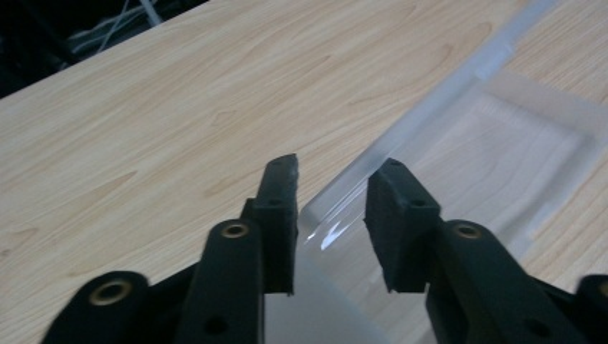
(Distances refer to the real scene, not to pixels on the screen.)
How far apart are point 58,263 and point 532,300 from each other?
0.790 ft

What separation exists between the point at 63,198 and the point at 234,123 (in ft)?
0.44

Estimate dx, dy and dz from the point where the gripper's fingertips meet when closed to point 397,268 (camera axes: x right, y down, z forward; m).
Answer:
(0.014, 0.017, -0.036)

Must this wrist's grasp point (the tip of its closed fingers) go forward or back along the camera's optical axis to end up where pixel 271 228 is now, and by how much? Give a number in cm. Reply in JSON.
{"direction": "back", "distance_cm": 3.6}

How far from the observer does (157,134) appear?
24.5 cm

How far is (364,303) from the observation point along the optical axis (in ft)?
0.49

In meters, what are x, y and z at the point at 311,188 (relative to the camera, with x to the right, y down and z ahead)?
(0.005, 0.010, 0.192)

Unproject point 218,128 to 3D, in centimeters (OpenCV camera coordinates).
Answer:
(-6.5, -3.3, 23.6)

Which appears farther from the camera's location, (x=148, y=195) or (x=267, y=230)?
(x=148, y=195)

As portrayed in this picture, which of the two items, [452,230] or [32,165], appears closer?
[452,230]

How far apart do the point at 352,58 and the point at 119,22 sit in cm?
196.7

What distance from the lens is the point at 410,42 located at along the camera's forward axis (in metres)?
0.26

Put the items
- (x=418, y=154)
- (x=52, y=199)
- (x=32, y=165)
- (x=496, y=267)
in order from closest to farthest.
(x=496, y=267), (x=418, y=154), (x=52, y=199), (x=32, y=165)

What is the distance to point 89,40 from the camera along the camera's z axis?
1.68 meters

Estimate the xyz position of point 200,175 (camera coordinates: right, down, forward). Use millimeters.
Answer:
(-71, 2, 213)

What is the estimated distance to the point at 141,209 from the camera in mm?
205

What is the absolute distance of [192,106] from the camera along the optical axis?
25.6 centimetres

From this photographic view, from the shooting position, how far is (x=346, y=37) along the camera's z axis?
0.27 m

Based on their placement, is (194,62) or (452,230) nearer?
(452,230)

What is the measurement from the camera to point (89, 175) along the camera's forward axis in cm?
23.2

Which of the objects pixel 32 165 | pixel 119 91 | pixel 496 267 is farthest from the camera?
pixel 119 91

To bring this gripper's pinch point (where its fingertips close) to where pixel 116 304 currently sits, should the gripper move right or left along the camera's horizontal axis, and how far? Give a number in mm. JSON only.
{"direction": "left", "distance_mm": 43}

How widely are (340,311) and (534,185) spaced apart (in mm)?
124

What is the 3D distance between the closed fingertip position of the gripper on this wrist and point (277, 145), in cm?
10.9

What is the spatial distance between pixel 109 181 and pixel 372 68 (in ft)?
0.70

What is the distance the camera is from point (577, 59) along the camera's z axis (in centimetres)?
21.4

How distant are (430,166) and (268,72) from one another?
0.15m
